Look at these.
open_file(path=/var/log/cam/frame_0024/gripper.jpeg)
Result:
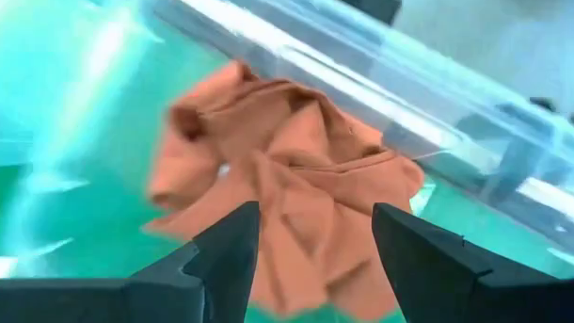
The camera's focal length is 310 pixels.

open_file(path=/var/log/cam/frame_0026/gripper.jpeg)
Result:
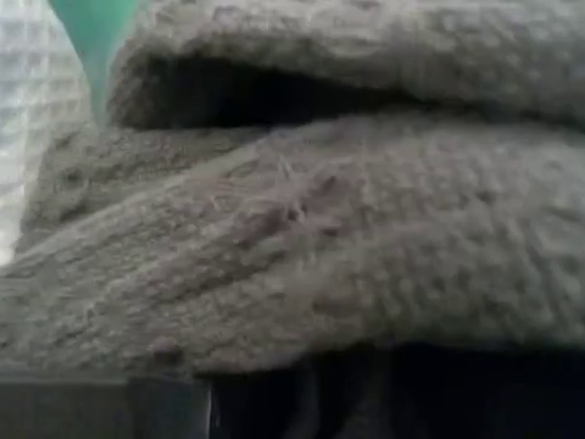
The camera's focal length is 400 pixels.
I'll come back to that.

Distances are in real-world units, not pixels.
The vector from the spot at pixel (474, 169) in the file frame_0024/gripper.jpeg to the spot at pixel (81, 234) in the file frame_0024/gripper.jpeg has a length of 15 inches.
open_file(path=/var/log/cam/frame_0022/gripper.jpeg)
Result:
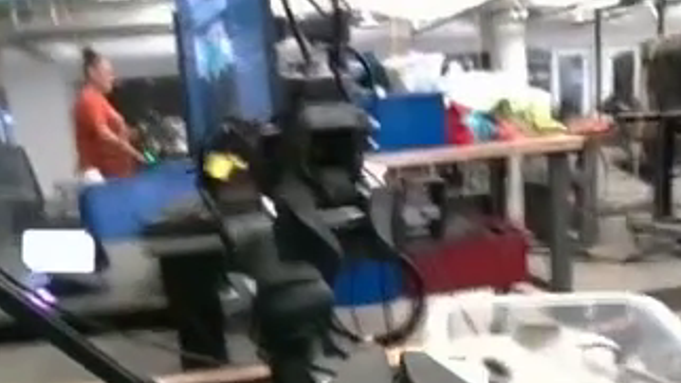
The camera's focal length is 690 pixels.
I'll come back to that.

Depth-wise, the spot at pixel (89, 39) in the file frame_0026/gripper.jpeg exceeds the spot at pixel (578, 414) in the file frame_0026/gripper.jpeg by 4 inches.
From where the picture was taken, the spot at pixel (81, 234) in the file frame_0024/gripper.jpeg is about 12 inches away.
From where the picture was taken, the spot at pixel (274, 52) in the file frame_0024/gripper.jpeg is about 11 inches away.
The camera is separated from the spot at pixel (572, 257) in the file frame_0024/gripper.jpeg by 11 inches.
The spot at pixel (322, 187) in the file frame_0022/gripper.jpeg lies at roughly 22 inches from the camera.
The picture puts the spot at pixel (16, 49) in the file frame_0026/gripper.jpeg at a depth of 5 inches.
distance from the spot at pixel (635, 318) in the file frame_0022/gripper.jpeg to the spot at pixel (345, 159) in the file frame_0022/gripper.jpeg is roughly 12 inches
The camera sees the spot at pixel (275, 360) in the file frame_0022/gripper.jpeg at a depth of 30 inches.
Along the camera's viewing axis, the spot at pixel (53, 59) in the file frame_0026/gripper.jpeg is 5 inches out.
